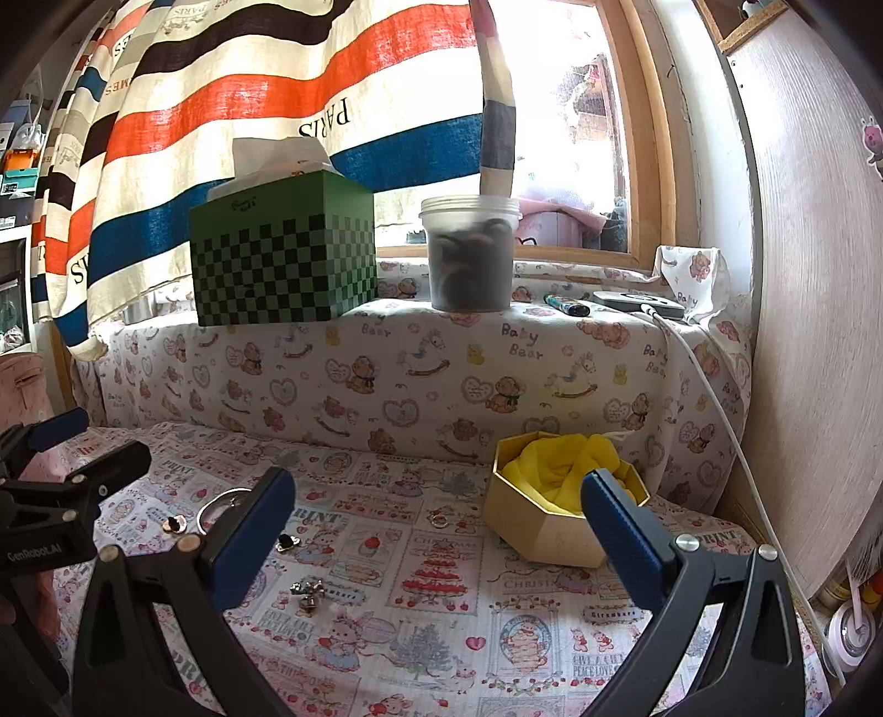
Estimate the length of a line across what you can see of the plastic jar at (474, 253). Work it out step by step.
Physical span ≈ 7.7 cm
Endpoints: (427, 253), (512, 253)
Span in pixels = 512 − 427 = 85 px
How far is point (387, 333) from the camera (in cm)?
29.4
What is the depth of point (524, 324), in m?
0.271
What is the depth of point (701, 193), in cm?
28.5
